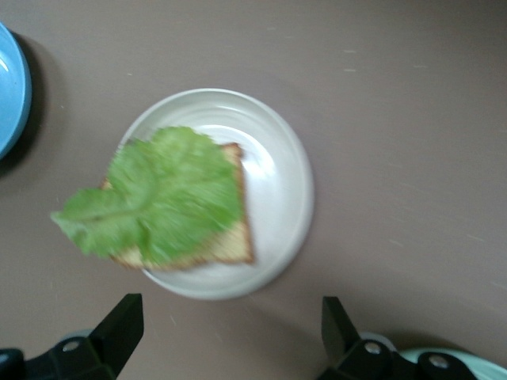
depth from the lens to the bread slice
29 cm
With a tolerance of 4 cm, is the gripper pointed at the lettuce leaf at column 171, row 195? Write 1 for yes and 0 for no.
0
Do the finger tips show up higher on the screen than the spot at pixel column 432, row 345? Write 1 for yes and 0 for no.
1
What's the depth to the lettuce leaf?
27 cm
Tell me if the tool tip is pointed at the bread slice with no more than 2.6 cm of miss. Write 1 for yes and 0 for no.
1
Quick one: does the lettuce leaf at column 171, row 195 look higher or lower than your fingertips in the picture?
higher
